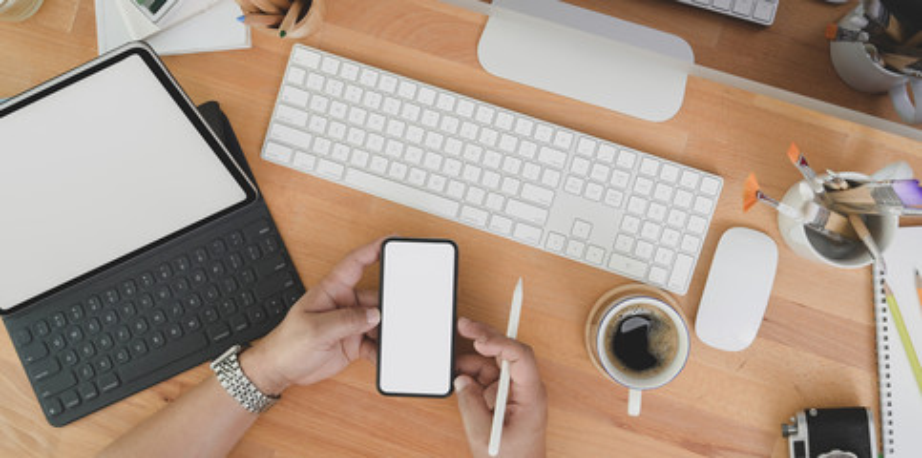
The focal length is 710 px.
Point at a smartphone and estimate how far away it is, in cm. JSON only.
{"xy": [417, 317], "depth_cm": 62.8}
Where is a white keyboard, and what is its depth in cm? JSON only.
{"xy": [491, 170], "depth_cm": 65.5}
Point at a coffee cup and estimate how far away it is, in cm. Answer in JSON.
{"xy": [638, 340], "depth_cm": 64.4}
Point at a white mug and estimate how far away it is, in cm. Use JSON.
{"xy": [607, 319], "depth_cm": 62.1}
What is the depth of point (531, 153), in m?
0.65
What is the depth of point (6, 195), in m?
0.60
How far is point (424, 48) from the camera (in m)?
0.68
